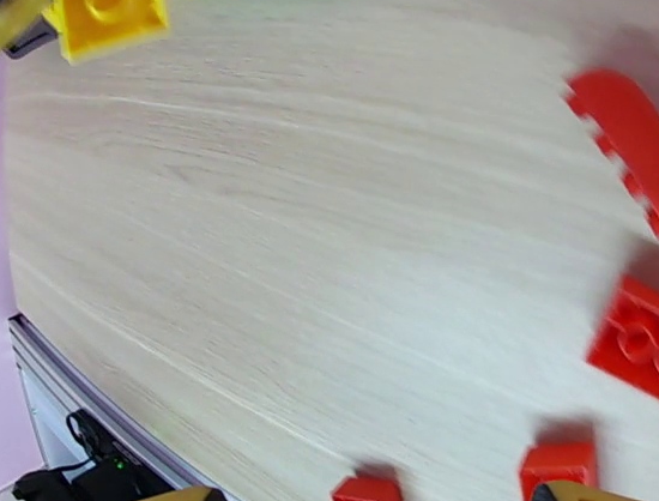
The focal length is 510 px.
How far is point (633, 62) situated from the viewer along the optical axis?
14.8cm

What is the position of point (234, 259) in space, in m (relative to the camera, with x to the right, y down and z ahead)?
(-0.054, 0.005, 0.283)

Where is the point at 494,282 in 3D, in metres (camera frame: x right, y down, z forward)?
(0.068, 0.013, 0.200)

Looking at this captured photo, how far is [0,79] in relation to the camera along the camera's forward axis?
495mm

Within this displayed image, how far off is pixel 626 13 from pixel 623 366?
0.130 m

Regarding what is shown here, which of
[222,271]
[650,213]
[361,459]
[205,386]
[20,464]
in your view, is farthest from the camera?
[20,464]

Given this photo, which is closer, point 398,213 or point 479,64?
point 479,64

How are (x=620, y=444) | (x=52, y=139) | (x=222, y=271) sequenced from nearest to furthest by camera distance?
(x=620, y=444)
(x=222, y=271)
(x=52, y=139)

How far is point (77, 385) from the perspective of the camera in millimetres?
483

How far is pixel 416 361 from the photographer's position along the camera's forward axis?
231mm

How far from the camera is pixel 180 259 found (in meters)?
0.313

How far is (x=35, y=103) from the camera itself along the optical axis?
405 mm

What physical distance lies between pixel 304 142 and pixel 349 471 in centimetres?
18.4

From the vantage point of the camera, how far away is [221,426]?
33.4 centimetres

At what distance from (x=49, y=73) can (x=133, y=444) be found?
0.354 m

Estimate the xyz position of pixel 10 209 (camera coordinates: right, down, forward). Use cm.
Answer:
(-37.7, -5.1, 49.6)

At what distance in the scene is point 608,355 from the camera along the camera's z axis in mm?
158

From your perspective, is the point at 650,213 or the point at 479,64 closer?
the point at 650,213

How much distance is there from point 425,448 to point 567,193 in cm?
14.4

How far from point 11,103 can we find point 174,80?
31.2cm

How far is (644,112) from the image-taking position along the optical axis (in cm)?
12.6

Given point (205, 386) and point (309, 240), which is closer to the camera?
point (309, 240)

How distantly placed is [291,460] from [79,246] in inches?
10.02
